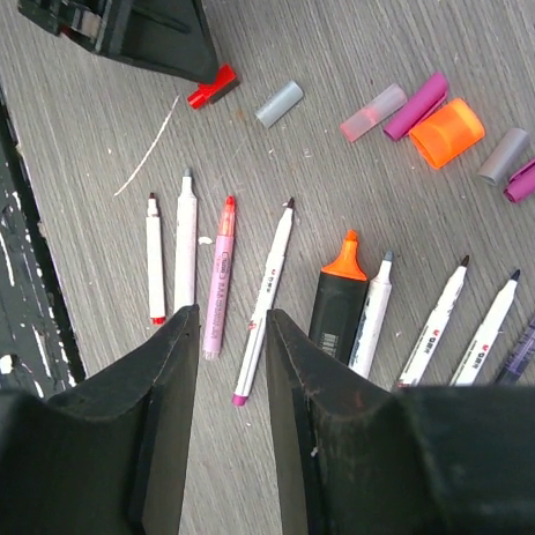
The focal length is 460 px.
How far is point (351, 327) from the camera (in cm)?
26.7
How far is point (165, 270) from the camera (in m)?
0.307
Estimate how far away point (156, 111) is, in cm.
30.4
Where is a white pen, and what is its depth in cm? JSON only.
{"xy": [273, 268], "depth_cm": 28.0}
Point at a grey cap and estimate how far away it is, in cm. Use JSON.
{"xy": [514, 142], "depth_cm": 24.3}
